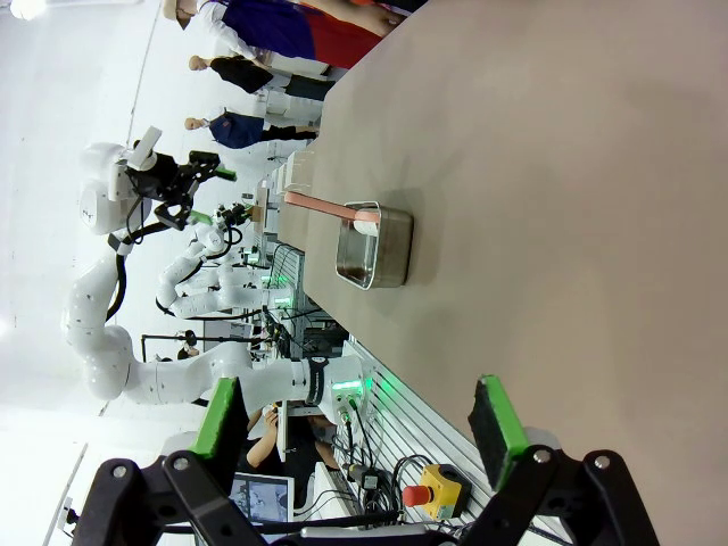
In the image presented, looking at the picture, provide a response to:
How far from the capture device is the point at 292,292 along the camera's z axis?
2.214 metres

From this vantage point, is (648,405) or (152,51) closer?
(648,405)

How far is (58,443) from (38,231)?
214.5 centimetres

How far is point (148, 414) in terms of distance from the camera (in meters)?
4.014

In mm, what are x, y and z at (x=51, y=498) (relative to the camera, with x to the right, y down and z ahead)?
(-2709, 1883, 2449)

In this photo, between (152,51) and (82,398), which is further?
(82,398)

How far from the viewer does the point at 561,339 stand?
316 mm

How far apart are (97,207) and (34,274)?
378.8 centimetres

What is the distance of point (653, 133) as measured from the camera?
9.18 inches

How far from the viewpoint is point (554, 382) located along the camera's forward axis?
318 millimetres

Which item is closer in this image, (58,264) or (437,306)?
(437,306)

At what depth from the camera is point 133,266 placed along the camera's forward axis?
351.7cm

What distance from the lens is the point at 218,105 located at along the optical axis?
353.9 centimetres

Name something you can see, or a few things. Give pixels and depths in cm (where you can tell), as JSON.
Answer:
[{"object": "table", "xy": [546, 171], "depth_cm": 34.1}, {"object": "pan", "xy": [375, 245]}]

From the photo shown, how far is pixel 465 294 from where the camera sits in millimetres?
452

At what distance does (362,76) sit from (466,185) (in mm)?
521

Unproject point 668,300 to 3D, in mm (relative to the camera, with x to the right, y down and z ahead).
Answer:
(203, 13, 224)

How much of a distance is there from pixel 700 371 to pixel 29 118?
467.7cm
